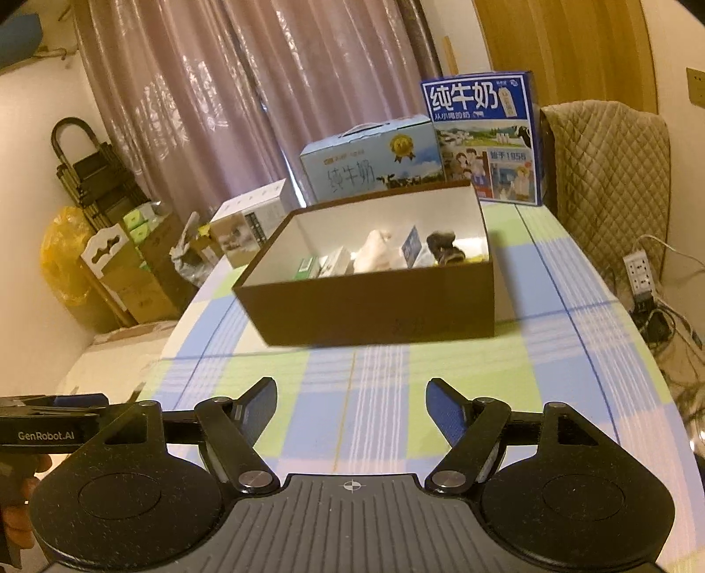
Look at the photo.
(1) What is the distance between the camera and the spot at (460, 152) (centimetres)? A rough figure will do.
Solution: 62cm
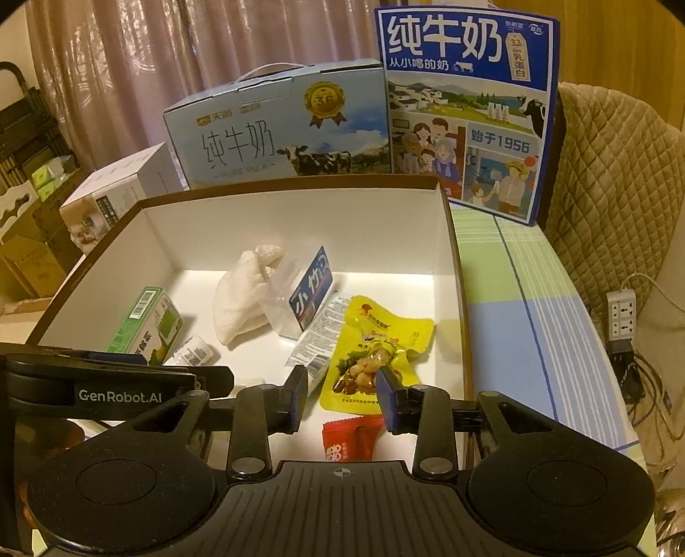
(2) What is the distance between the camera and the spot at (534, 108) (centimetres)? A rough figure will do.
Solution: 27cm
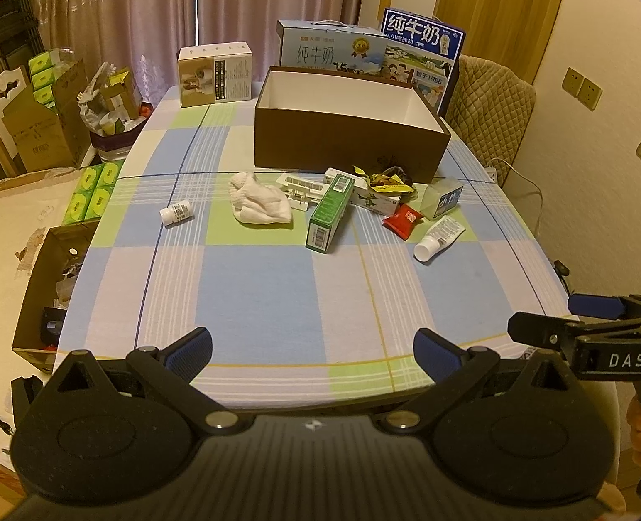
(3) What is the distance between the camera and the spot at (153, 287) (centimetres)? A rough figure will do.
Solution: 36cm
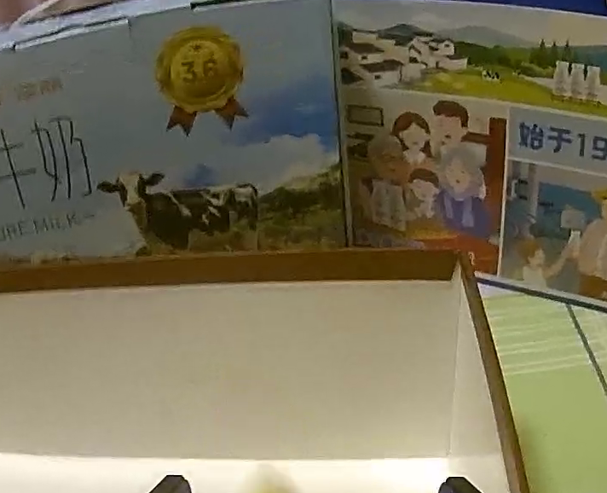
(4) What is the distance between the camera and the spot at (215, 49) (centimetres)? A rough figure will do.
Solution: 32cm
